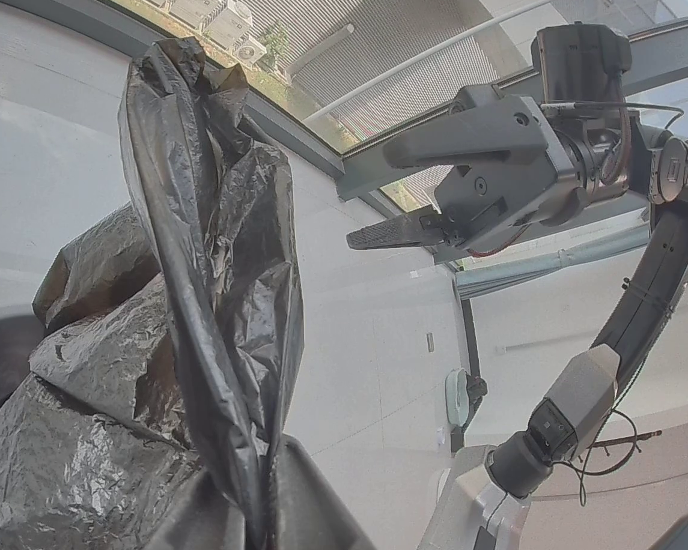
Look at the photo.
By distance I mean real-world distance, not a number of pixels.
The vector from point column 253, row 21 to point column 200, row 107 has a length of 74.7 cm.
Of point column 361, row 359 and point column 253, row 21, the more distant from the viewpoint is point column 361, row 359.
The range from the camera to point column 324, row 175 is 112.9 cm.
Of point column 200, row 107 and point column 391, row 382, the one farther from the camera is point column 391, row 382.
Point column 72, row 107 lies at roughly 36.6 cm from the camera.
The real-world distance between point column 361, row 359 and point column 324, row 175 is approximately 67.5 cm.
